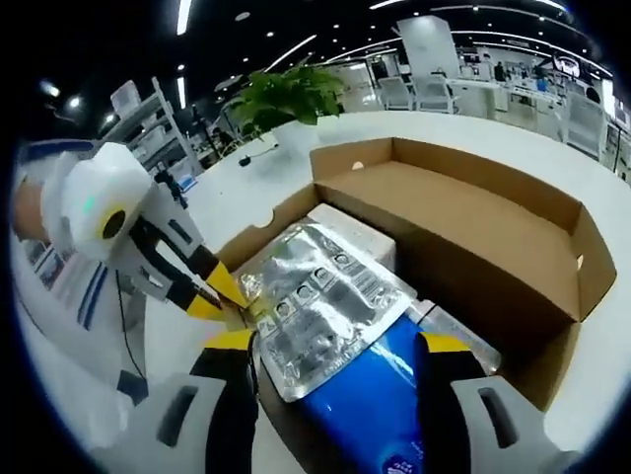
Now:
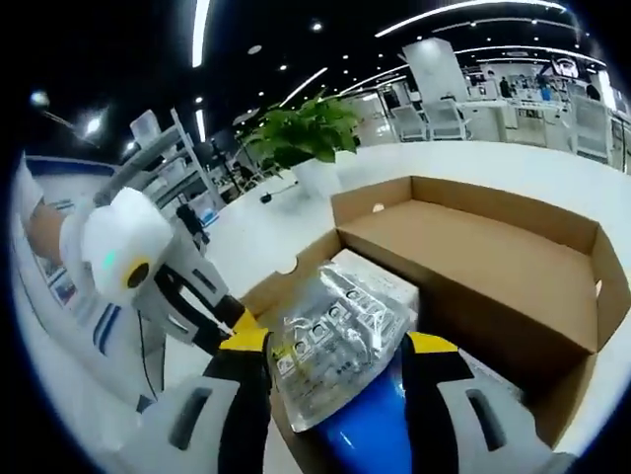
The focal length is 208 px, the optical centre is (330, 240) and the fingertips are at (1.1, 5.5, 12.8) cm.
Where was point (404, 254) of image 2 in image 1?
[383, 208]
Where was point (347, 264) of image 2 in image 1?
[324, 217]
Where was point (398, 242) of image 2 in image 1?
[377, 196]
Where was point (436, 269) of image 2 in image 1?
[415, 221]
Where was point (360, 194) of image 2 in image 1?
[340, 150]
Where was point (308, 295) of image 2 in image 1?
[288, 252]
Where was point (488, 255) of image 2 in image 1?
[469, 214]
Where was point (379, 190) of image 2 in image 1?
[359, 148]
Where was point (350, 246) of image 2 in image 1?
[328, 200]
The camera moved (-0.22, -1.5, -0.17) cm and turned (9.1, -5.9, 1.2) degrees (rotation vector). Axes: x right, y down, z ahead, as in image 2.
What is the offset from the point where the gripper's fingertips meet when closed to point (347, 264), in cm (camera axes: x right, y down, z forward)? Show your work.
In image 1: (324, 217)
Lens distortion: small
With the camera's turn undone = (324, 217) rotated by (-9.1, 5.9, -1.2) degrees = (345, 250)
Disparity in y = 250 - 264 = -14 px
Pixels from centre = 250 - 240 = 10 px
Depth = (focal length × move down - pixels from centre × move ahead) / disparity = (208 × (-1.5) - 10 × (-0.17)) / (-14) = (-312 - (-1.7)) / (-14) = -310.3 / (-14) = 22.2 cm
Right of the camera = (x - centre x) × depth / focal length = (347 - 330) × 22.2 / 208 = 1.8 cm
Down from the camera = (y - centre y) × depth / focal length = (264 - 240) × 22.2 / 208 = 2.6 cm
From the fingertips = (right, down, depth) - fingertips = (1.8, 2.6, 22.2) - (1.1, 5.5, 12.8) = (0.7, -2.9, 9.4) cm
Is that point where the fingertips would close? no
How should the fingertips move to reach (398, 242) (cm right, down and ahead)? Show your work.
In image 1: (377, 196)
Lens distortion: too large to triangulate
Depth by eye ≈ 19.2 cm
Right of the camera ≈ 6.5 cm
Down from the camera ≈ 0.2 cm
From the fingertips = (right, down, depth) - fingertips = (6.5, 0.2, 19.2) - (1.1, 5.5, 12.8) = (5.4, -5.3, 6.4) cm
Is that point where the fingertips would close? no
